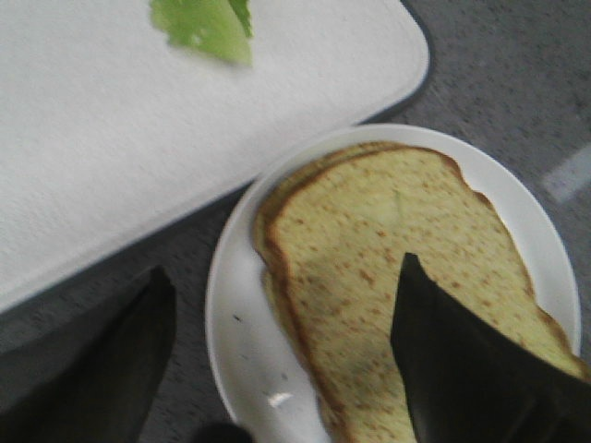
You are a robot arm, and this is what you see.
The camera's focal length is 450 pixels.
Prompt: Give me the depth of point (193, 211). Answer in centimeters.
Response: 21.8 cm.

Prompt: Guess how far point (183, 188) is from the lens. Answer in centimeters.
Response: 22.0 cm.

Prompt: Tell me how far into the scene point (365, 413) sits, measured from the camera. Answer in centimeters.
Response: 17.5 cm.

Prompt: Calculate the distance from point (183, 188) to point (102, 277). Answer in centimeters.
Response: 5.4 cm.

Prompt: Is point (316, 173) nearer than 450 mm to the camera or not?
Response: Yes.

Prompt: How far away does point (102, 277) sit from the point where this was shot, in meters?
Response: 0.209 m.

